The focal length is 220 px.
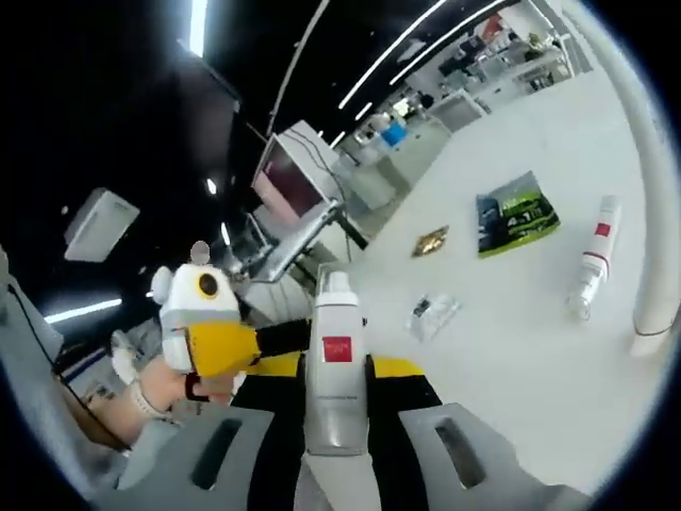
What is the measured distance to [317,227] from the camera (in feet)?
1.78

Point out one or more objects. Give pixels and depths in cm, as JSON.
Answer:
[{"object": "green packet", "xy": [516, 227], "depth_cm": 21.1}, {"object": "white bottle", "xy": [336, 362], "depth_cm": 9.9}]

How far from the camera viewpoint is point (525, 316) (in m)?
0.14

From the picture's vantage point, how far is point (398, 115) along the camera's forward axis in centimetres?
410.5

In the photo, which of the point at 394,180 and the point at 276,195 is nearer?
the point at 276,195

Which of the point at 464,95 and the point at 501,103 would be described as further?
the point at 501,103

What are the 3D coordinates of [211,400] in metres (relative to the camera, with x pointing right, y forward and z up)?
(-0.123, 0.163, -0.142)

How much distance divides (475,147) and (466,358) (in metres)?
0.62

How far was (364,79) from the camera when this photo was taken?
151.00 inches

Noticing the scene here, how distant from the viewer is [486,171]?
369mm

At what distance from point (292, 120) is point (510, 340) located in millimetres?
5243

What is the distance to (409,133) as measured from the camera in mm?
2447

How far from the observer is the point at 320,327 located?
0.11 meters

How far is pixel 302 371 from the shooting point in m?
0.10

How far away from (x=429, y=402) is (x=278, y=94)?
13.631ft

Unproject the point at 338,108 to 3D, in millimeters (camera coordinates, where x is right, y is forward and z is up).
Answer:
(55, 4337, 3380)

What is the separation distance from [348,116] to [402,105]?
1.26 metres

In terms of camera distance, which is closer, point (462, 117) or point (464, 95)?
point (464, 95)
